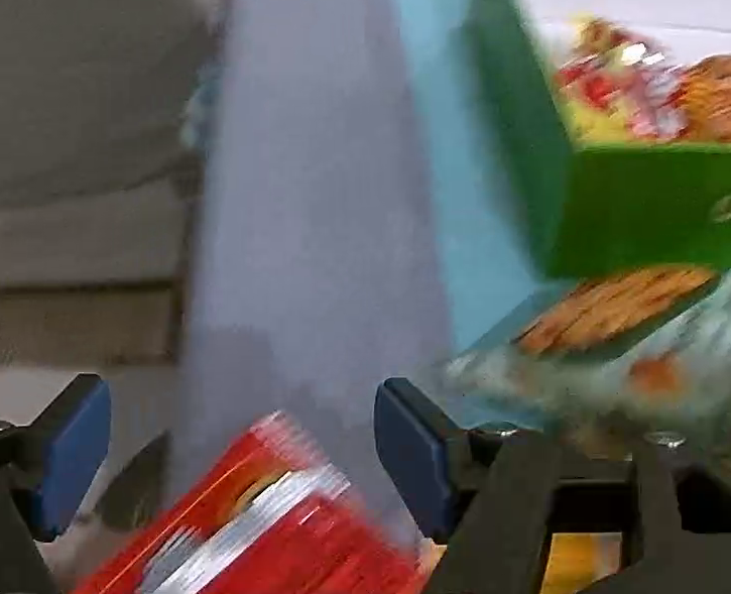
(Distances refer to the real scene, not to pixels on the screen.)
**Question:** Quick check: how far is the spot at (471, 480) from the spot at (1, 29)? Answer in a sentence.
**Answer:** I'd say 439mm.

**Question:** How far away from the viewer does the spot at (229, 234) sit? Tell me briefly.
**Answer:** 305mm.

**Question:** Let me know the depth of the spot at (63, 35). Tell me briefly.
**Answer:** Around 437mm.

